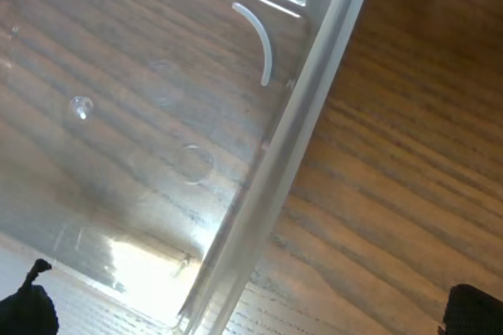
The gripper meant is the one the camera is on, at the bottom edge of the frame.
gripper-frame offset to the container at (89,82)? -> Left: 7.5 centimetres, then up: 2.9 centimetres, then forward: 12.2 centimetres.
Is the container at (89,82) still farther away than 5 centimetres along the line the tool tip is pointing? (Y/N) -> Y.
